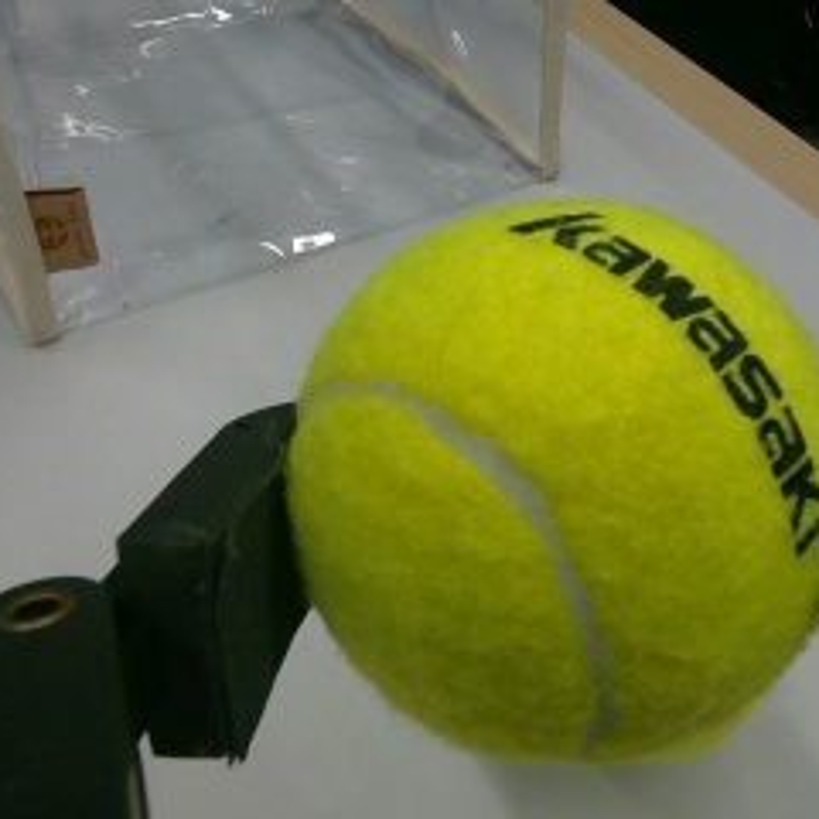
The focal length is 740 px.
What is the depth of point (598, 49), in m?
0.514
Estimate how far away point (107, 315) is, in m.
0.281
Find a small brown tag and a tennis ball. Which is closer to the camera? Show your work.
Small brown tag: at (63, 230), depth: about 24.7 cm
Tennis ball: at (571, 479), depth: about 6.5 cm
Comparison: 6.5 < 24.7
Closer to the camera: tennis ball
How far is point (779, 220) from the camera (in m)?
0.390
